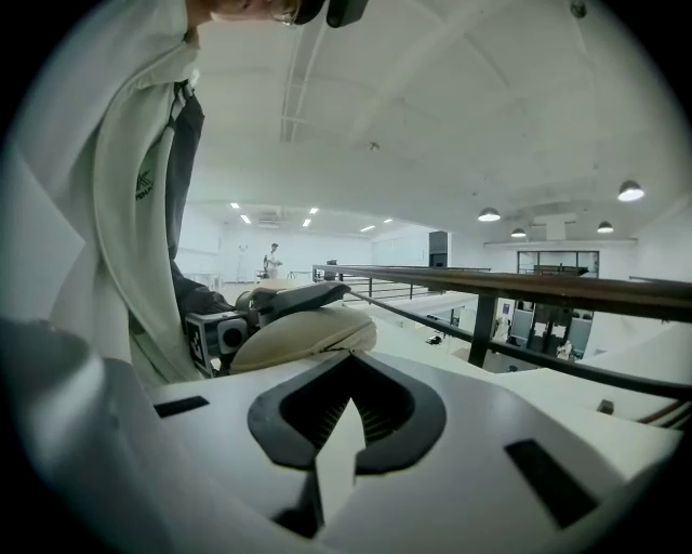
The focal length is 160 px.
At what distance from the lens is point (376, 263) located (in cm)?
691.4

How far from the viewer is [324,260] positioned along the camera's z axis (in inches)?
246.32

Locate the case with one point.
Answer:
(307, 333)

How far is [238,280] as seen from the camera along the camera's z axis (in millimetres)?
5317
